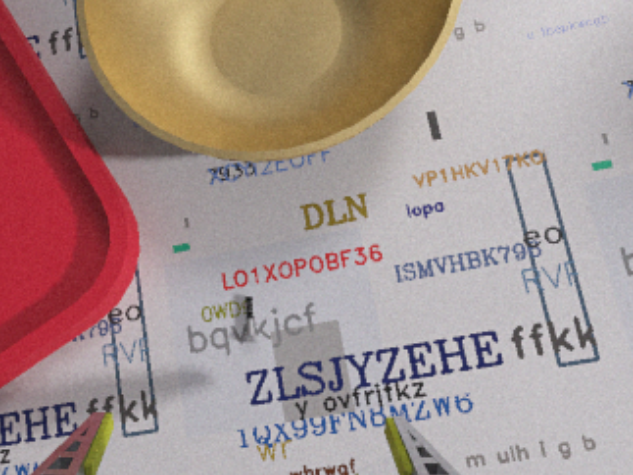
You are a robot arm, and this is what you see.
The image puts the bolt at column 249, row 320 at a depth of 23.5 centimetres.
The distance of the spot at pixel column 622, row 67 from the bolt at column 249, row 320 is about 16.9 centimetres.
The camera depth at the spot at pixel column 171, row 40 is 25.8 centimetres.
Measured point to point, the spot at pixel column 285, row 224 and the spot at pixel column 416, row 77 are 7.3 centimetres apart.
